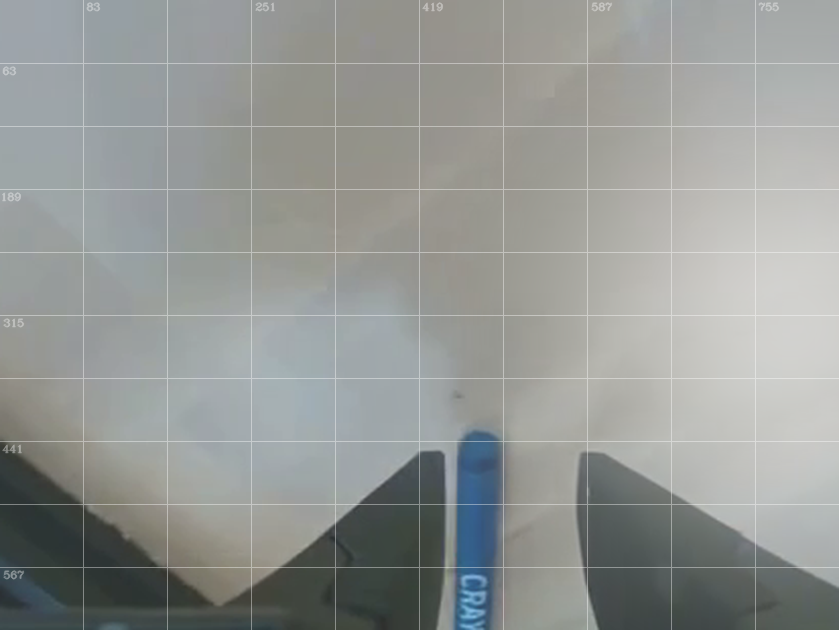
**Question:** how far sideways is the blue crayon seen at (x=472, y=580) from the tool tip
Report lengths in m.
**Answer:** 0.008 m to the left

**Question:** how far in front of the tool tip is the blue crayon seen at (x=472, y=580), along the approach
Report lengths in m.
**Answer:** 0.013 m

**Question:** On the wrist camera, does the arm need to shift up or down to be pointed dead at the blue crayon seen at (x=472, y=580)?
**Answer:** down

